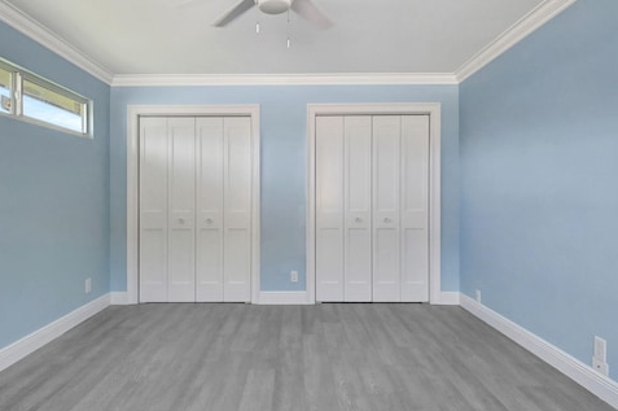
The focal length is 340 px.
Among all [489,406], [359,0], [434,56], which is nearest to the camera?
[489,406]

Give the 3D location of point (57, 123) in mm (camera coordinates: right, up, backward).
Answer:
(-2202, 712, -2934)

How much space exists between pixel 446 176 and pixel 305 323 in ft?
7.33

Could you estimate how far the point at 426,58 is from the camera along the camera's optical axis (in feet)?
11.2

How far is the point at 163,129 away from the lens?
3.83 m

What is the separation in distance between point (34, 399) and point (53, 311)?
3.44ft

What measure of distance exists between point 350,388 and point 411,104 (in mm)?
2980

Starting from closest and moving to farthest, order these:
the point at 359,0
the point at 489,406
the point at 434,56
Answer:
the point at 489,406, the point at 359,0, the point at 434,56

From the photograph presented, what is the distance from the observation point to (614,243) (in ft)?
6.58

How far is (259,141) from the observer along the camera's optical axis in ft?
12.5

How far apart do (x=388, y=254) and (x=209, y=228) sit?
6.73ft

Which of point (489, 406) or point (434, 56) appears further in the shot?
point (434, 56)

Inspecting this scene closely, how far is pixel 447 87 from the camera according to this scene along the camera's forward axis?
391cm

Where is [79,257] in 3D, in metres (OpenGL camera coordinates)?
(-2.19, -0.50, -3.18)

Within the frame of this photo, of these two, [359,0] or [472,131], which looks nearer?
[359,0]

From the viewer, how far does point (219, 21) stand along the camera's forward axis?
2086mm

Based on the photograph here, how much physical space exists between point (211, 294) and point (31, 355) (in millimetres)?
1678

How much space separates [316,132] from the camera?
3912 mm

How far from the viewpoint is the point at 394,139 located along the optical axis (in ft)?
12.9

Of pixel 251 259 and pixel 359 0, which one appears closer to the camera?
pixel 359 0

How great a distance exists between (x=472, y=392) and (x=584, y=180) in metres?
1.49

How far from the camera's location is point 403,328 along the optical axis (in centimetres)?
316

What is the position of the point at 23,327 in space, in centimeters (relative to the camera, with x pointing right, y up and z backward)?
(-214, -91, -247)
